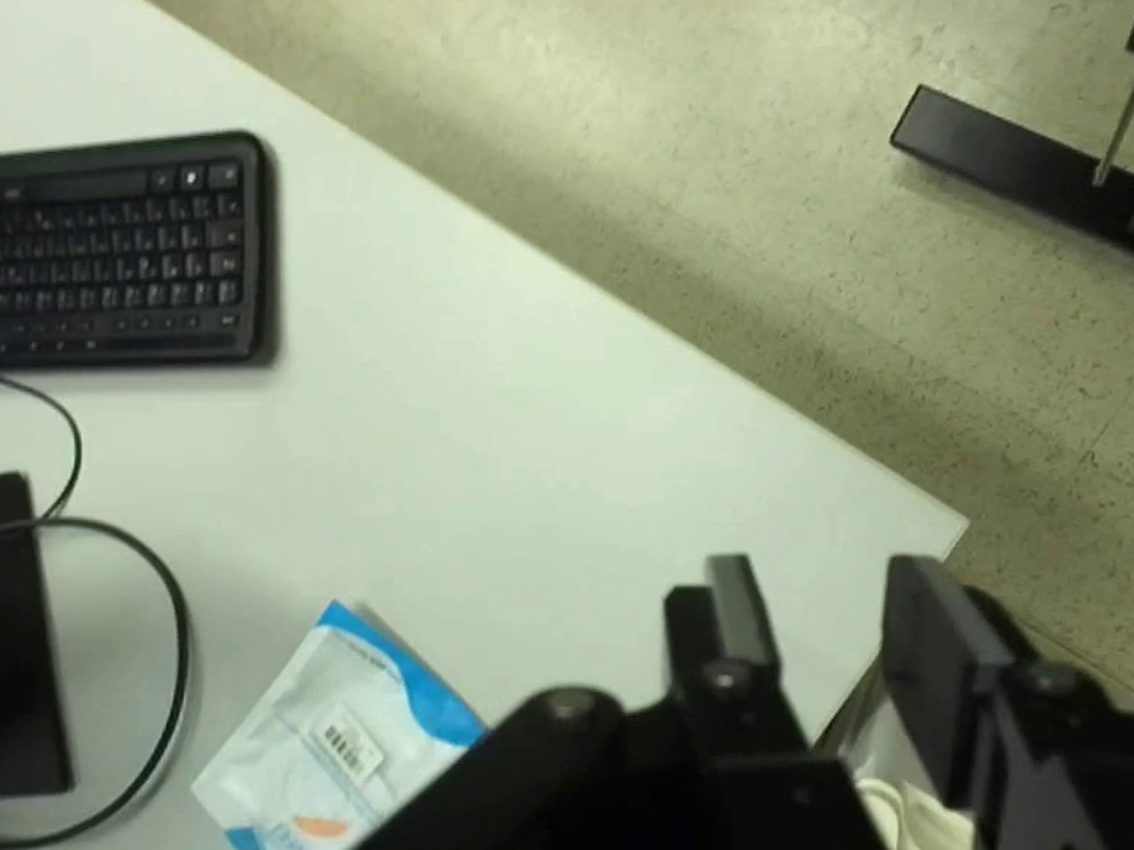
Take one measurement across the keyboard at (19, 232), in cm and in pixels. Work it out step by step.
Physical size ≈ 15.8 cm
Endpoints: (17, 152), (23, 370)
Apparent size = √((23 - 17)² + (370 - 152)²) = 218 px
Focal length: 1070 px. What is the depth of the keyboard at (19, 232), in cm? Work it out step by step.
Depth = focal length · physical size / apparent size = 1070 · 15.8 / 218 = 77.6 cm
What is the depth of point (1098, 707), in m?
0.12
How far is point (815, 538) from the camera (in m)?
0.62
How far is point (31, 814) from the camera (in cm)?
81.9
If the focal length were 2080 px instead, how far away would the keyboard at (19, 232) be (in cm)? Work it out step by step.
Depth = focal length · physical size / apparent size = 2080 · 15.8 / 218 = 150.8 cm
